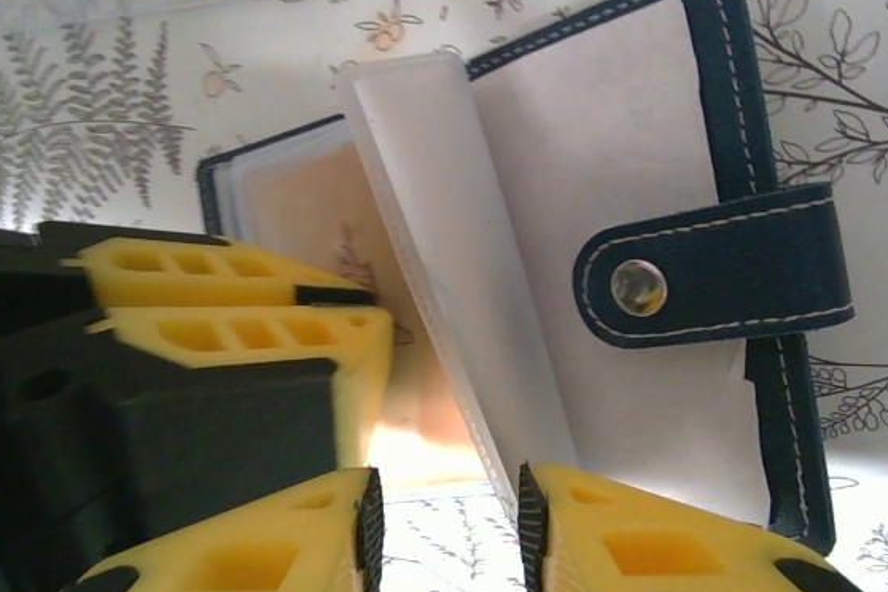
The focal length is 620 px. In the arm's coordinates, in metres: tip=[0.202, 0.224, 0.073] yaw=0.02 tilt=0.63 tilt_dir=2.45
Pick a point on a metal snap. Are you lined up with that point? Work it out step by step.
Metal snap: at (638, 288)
Where the gripper would land if lowered vertically: (525, 435)
Gap right in the image ≈ 0.023 m
Gap up in the image ≈ 0.029 m
Image right, in the arm's axes = (cos(yaw), sin(yaw)) = (cos(0.02), sin(0.02)) = (1.000, 0.020)
Image up, in the arm's axes = (-sin(yaw), cos(yaw)) = (-0.020, 1.000)
Move = gap right × image right + gap up × image up = 0.023 × (1.000, 0.020) + 0.029 × (-0.020, 1.000) = (0.022, 0.029) m
Goal = tip + move = (0.202, 0.224) + (0.022, 0.029) = (0.224, 0.253) m
Distance to move = √(0.022² + 0.029²) = 0.036 m
Lined up (within 0.02 m)? 0.036 ≥ 0.02, so no
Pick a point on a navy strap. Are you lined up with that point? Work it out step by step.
Navy strap: at (751, 266)
Where the gripper would land if lowered vertically: (525, 435)
Gap right in the image ≈ 0.040 m
Gap up in the image ≈ 0.033 m
Image right, in the arm's axes = (cos(yaw), sin(yaw)) = (cos(0.02), sin(0.02)) = (1.000, 0.020)
Image up, in the arm's axes = (-sin(yaw), cos(yaw)) = (-0.020, 1.000)
Move = gap right × image right + gap up × image up = 0.040 × (1.000, 0.020) + 0.033 × (-0.020, 1.000) = (0.039, 0.034) m
Goal = tip + move = (0.202, 0.224) + (0.039, 0.034) = (0.241, 0.258) m
Distance to move = √(0.039² + 0.034²) = 0.052 m
Lined up (within 0.02 m)? 0.052 ≥ 0.02, so no
